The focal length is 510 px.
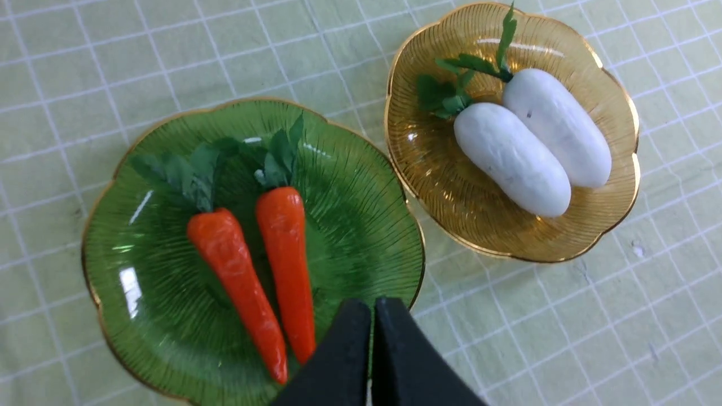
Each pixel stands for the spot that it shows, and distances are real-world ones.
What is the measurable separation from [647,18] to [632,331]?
350mm

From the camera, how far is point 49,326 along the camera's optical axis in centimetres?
37.7

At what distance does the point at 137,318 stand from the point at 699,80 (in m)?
0.61

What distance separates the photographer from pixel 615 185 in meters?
0.48

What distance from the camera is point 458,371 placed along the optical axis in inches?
16.93

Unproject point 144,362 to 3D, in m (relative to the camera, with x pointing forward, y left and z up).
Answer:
(0.357, 0.152, -0.107)

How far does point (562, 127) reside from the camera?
453 mm

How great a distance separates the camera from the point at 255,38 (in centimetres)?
46.5

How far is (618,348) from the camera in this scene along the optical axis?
0.47 meters

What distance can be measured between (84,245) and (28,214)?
75 millimetres

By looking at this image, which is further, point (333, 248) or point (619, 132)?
point (619, 132)

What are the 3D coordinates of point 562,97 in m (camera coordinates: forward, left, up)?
(0.455, -0.177, 0.100)

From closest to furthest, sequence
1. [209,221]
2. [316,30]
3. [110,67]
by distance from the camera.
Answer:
[209,221] → [110,67] → [316,30]

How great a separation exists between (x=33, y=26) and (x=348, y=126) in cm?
27.4

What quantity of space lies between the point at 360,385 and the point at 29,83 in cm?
44.7

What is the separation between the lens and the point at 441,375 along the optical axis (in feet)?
0.27

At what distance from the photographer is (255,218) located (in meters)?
0.42

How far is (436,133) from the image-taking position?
0.48 meters

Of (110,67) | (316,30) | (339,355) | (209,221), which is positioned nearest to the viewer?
(339,355)

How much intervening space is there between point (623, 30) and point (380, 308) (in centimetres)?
57.6

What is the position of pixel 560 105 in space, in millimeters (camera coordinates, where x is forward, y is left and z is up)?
(452, -175, 92)

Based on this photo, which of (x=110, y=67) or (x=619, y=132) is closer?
(x=110, y=67)
